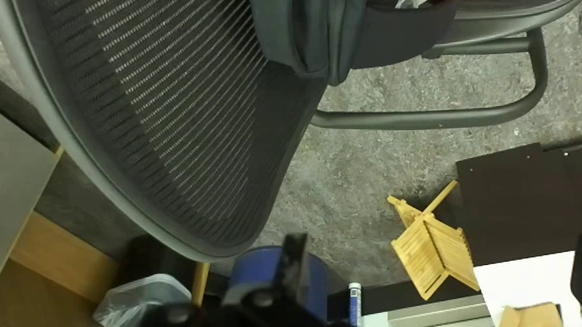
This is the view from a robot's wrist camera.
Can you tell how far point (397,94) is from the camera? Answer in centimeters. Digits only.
160.9

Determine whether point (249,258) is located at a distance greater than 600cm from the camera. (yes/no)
no

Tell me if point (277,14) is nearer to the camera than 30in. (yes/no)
yes

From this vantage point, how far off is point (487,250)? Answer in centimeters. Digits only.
156.2

